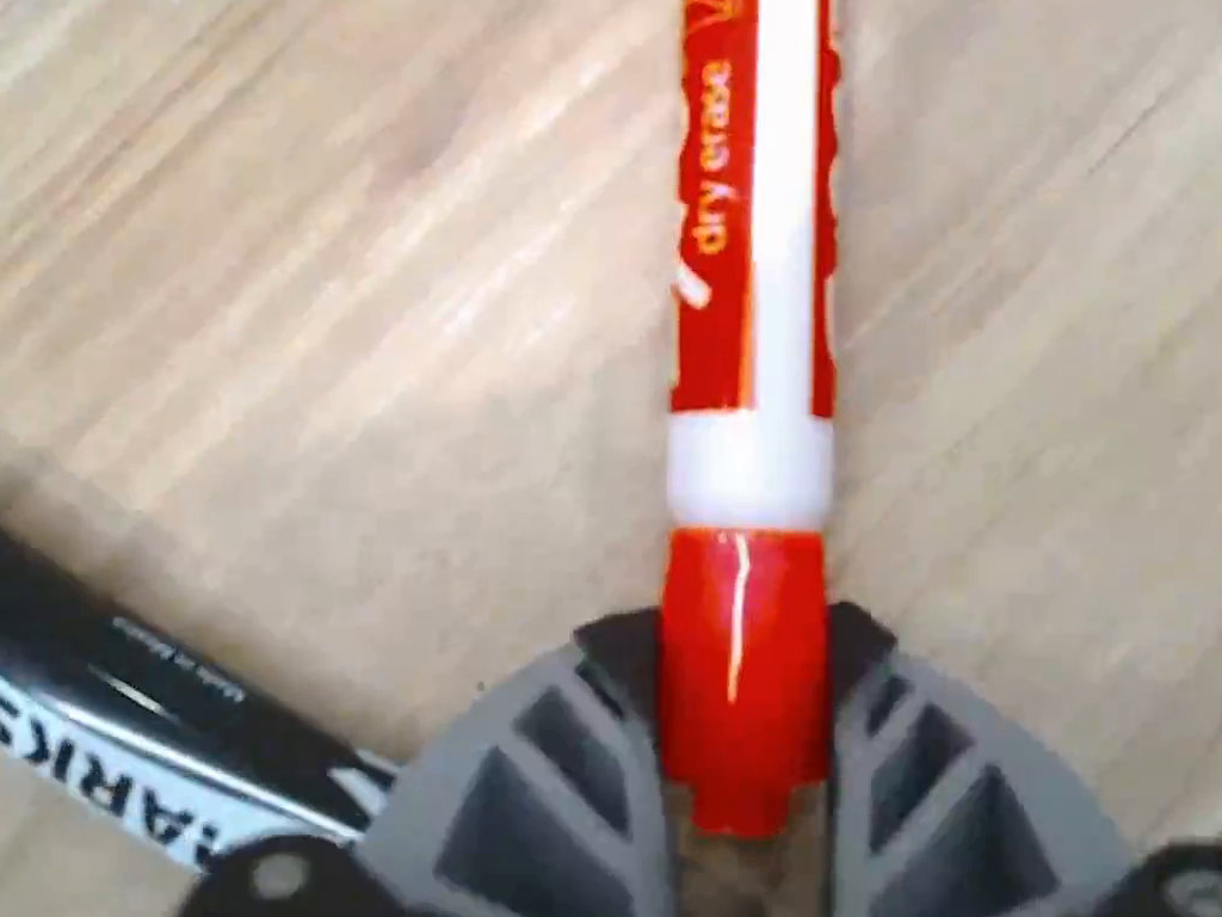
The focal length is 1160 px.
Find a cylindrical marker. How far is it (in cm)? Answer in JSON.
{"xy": [757, 164], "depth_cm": 11.2}
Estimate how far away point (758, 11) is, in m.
0.12
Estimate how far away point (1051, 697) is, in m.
0.13
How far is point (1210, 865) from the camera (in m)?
0.08
